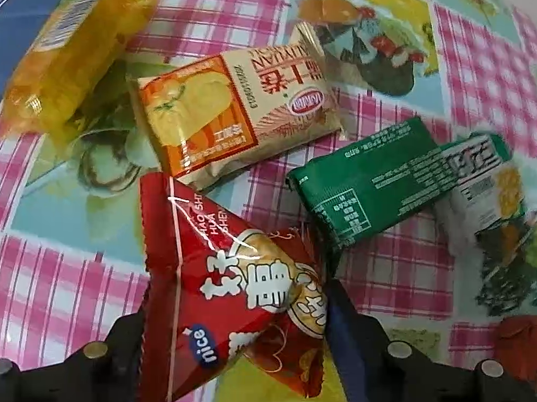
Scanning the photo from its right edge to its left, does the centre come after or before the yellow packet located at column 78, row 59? Before.
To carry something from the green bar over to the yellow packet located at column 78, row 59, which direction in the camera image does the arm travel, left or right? Left.
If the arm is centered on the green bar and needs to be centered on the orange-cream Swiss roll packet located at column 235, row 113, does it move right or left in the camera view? Left.
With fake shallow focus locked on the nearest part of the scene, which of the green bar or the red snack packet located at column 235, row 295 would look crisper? The red snack packet.
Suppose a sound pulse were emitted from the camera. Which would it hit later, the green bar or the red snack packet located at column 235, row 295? The green bar.
